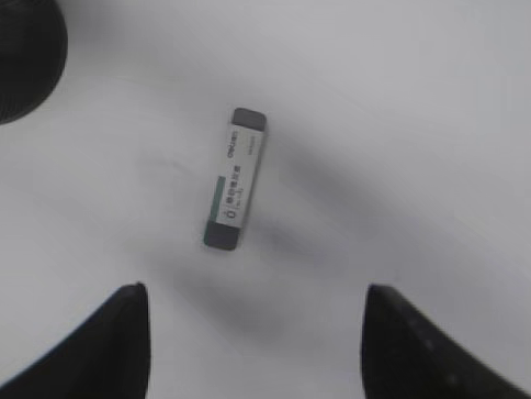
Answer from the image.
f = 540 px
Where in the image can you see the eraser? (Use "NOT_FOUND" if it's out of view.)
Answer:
(235,177)
